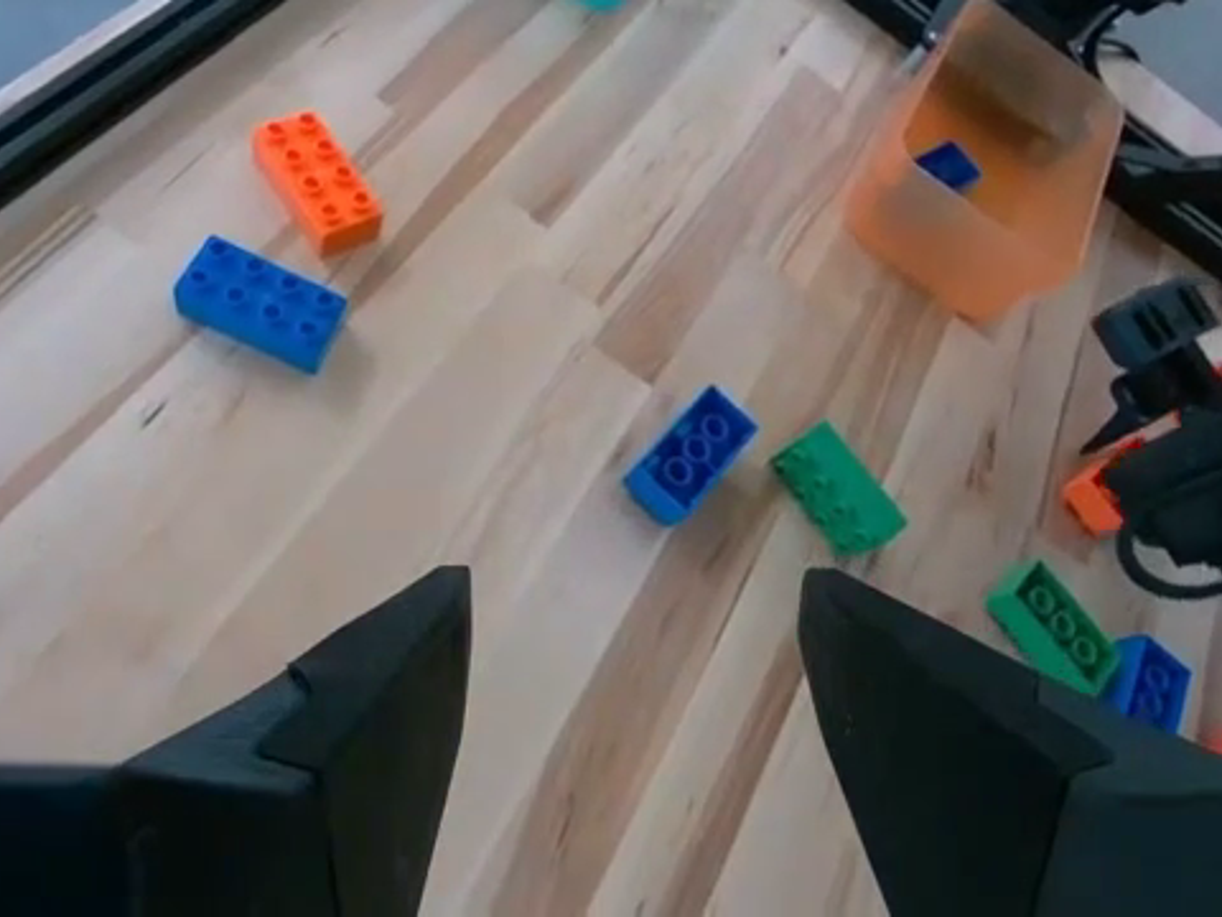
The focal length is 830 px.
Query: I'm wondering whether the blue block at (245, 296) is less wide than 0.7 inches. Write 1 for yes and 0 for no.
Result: 0
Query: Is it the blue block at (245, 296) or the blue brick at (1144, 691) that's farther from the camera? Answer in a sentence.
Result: Between the blue block at (245, 296) and the blue brick at (1144, 691), the one lying at greater depth is the blue brick.
